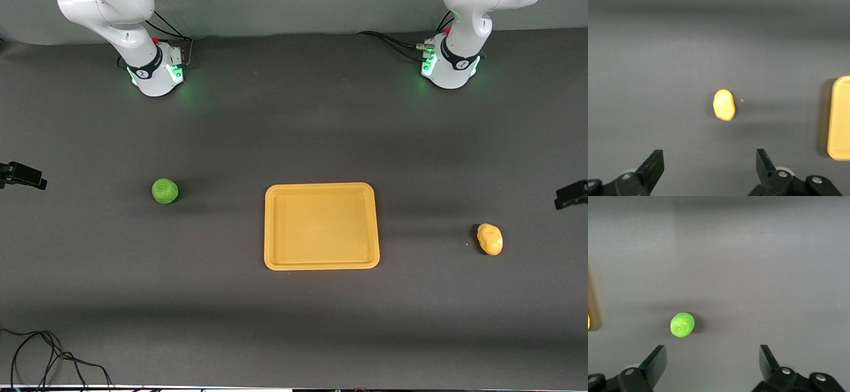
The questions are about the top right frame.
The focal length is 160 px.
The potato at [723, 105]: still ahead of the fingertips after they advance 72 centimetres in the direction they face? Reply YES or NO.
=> NO.
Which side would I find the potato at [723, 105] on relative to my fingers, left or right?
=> Right.
